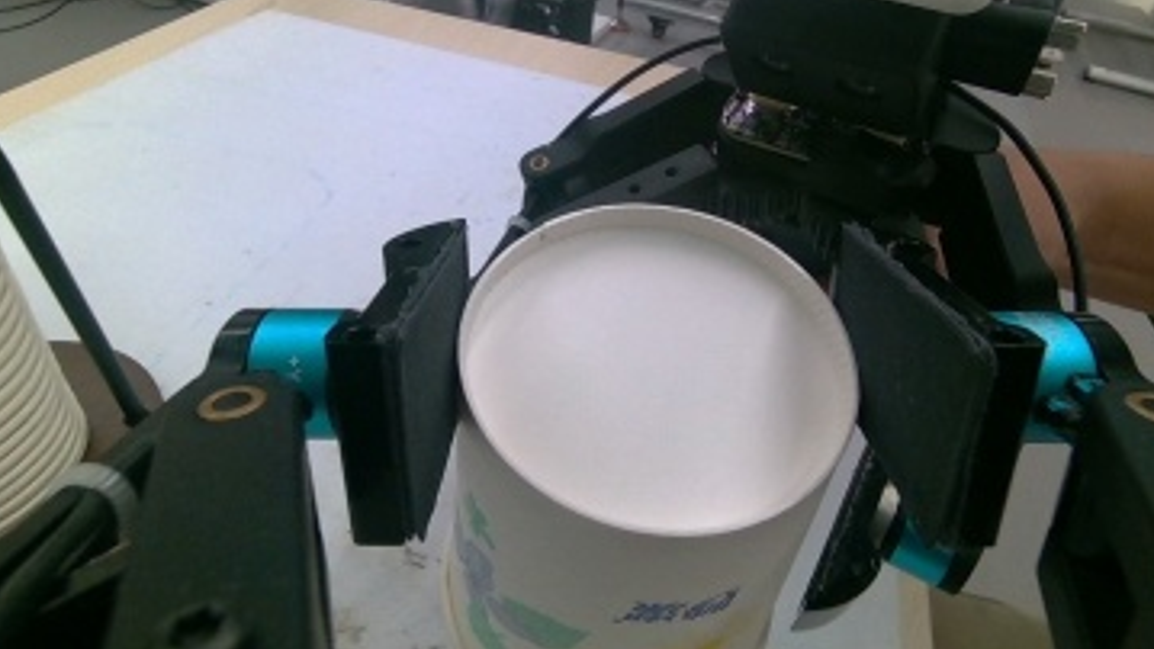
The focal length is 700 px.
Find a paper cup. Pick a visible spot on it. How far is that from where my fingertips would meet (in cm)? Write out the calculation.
Where the fingertips would meet: at (648, 312), depth ≈ 11.4 cm
Paper cup: at (660, 383), depth ≈ 8.2 cm
Ahead = object depth - fingertip depth = 8.2 - 11.4 = -3.2 cm
Right of the fingertips ≈ -0.1 cm
Down from the fingertips ≈ 0.6 cm
Total distance = sqrt(ahead^2 + right^2 + down^2) = sqrt((-3.2)^2 + (-0.1)^2 + 0.6^2) = 3.3 cm
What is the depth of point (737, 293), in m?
0.090
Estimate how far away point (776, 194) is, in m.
0.166
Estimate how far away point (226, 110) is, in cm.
44.6
